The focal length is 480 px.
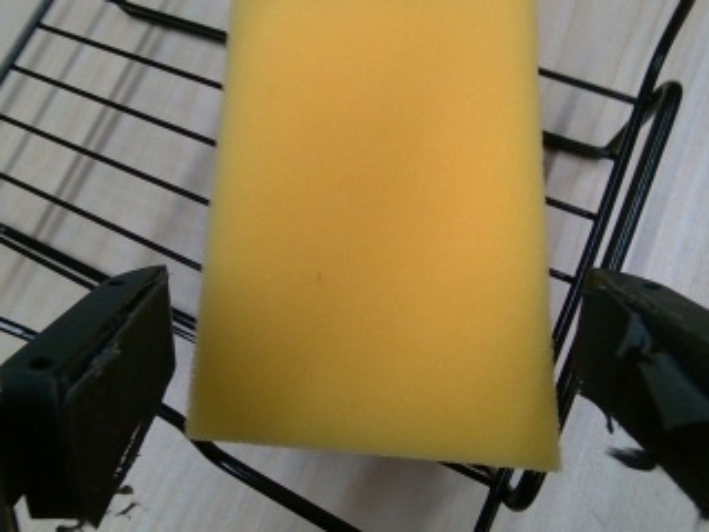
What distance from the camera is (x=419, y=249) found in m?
0.097

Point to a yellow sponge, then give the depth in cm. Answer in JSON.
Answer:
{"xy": [375, 247], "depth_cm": 9.8}

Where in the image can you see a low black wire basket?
(639,145)

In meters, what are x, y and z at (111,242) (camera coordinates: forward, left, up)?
(0.177, 0.092, 0.009)

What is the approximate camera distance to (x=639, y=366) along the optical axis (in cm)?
7.8

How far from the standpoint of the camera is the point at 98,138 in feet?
0.617

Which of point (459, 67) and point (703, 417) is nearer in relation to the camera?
point (703, 417)

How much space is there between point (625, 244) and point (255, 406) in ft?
0.290

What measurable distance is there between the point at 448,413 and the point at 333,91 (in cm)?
7.1

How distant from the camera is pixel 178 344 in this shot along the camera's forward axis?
6.52 inches

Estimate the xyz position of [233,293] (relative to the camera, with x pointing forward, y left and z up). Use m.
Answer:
(0.099, 0.025, -0.006)

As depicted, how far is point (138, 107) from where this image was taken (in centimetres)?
18.9

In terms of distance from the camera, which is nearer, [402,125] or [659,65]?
[402,125]

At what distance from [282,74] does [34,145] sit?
143mm

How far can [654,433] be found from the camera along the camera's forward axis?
0.074 metres

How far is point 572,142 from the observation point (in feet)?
0.536

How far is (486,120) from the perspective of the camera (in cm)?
10.1

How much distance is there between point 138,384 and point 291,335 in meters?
0.030
